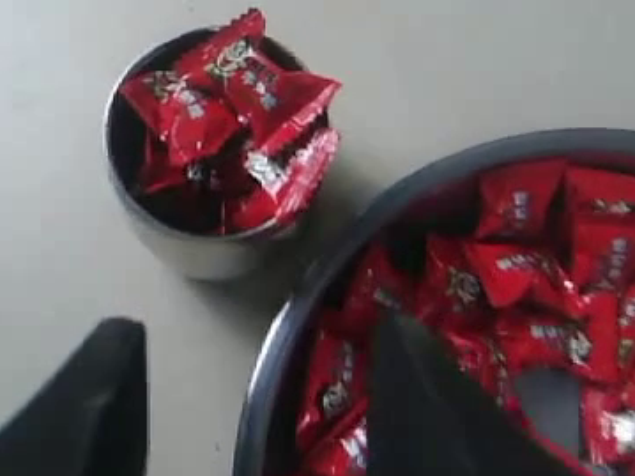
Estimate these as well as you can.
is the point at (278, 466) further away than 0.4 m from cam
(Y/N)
N
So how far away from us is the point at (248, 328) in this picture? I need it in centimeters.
31.4 cm.
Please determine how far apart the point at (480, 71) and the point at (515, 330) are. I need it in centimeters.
Straight line: 10.0 cm.
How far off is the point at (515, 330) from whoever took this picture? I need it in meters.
It's about 0.300 m away.
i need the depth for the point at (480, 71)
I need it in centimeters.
I'd say 33.5 cm.
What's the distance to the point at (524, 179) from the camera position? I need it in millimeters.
The point at (524, 179) sits about 296 mm away.
